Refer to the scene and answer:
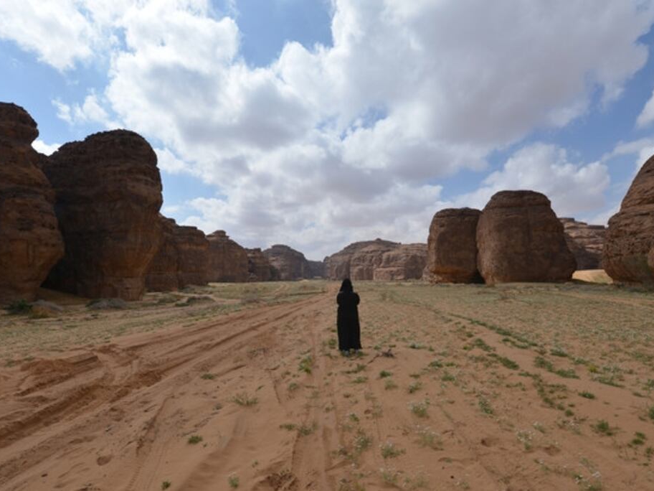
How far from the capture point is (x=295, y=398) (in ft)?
21.1

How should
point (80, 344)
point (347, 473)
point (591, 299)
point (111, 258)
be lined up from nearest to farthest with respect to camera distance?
point (347, 473)
point (80, 344)
point (591, 299)
point (111, 258)

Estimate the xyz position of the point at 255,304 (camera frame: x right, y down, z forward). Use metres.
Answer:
(-4.75, 4.04, 24.71)

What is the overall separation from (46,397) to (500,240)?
45.6 metres

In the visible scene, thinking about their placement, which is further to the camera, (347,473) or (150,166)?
(150,166)

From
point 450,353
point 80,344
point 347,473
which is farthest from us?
point 80,344

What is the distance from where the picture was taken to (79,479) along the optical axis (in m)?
4.14

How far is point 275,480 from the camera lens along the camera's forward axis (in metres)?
3.85

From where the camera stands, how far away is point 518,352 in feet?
29.0

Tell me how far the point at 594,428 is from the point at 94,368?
9.69 meters

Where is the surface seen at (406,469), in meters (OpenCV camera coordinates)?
(0.90, 2.47, 3.90)

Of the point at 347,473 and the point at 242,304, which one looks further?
the point at 242,304

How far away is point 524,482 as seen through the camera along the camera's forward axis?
11.5ft

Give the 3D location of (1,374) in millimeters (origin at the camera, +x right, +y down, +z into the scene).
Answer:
(-6616, 2639, 7780)

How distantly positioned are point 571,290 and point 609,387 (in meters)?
28.2

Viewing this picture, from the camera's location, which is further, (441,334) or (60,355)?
(441,334)

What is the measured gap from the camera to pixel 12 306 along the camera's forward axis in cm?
2381

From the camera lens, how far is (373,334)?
12191 mm

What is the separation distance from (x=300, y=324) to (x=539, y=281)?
36886 mm

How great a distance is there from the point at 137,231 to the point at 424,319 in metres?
27.2

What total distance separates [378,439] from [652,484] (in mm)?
2865

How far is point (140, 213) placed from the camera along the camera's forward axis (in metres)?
32.5

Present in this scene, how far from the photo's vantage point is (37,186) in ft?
95.6
